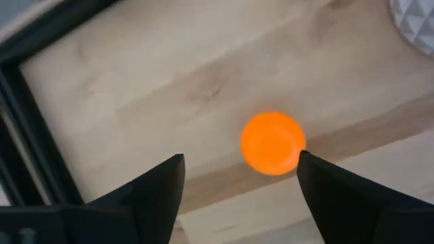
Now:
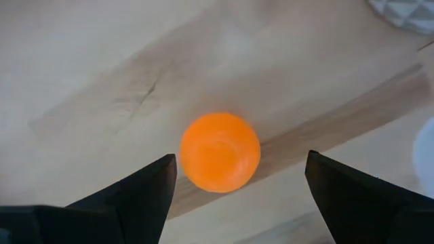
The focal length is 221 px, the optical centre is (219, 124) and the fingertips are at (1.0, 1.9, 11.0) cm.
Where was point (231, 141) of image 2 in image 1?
[284, 134]
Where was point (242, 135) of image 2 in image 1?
[293, 130]
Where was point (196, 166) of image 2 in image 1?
[255, 153]
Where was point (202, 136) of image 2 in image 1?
[261, 128]
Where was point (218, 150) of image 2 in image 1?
[272, 140]
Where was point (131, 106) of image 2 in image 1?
[199, 103]
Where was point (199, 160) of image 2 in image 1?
[257, 148]
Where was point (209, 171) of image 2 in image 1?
[264, 158]
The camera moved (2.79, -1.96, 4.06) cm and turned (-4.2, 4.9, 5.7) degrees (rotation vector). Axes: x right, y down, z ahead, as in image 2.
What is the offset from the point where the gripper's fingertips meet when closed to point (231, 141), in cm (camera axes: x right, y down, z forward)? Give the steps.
In image 1: (284, 134)
Lens distortion: small
Corrected for the turn = (284, 134) rotated by (4.2, -4.9, -5.7) degrees = (264, 112)
Parallax in x = 264 - 231 = 33 px
Pixels from centre = 264 - 219 = 45 px
Depth = (focal length * move right - pixels from centre * move ahead) / parallax = (221 * 2.79 - 45 * 4.06) / 33 = (616.59 - 182.7) / 33 = 433.89 / 33 = 13.1 cm
Right of the camera = (x - centre x) * depth / focal length = (231 - 219) * 13.1 / 221 = 0.7 cm
Down from the camera = (y - centre y) * depth / focal length = (141 - 124) * 13.1 / 221 = 1.0 cm
Offset = (right, down, depth) - fingertips = (0.7, 1.0, 13.1) - (1.0, 1.9, 11.0) = (-0.3, -0.9, 2.1) cm
If I closed now, would that point be between the fingertips? no
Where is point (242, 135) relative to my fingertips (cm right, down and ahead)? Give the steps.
In image 1: (293, 130)
Lens distortion: small
Corrected for the turn = (293, 130) rotated by (4.2, -4.9, -5.7) degrees = (272, 108)
Parallax in x = 272 - 242 = 30 px
Pixels from centre = 272 - 219 = 53 px
Depth = (focal length * move right - pixels from centre * move ahead) / parallax = (221 * 2.79 - 53 * 4.06) / 30 = (616.59 - 215.18) / 30 = 401.41 / 30 = 13.4 cm
Right of the camera = (x - centre x) * depth / focal length = (242 - 219) * 13.4 / 221 = 1.4 cm
Down from the camera = (y - centre y) * depth / focal length = (135 - 124) * 13.4 / 221 = 0.7 cm
Offset = (right, down, depth) - fingertips = (1.4, 0.7, 13.4) - (1.0, 1.9, 11.0) = (0.4, -1.2, 2.4) cm
If I closed now, would that point be between the fingertips? no
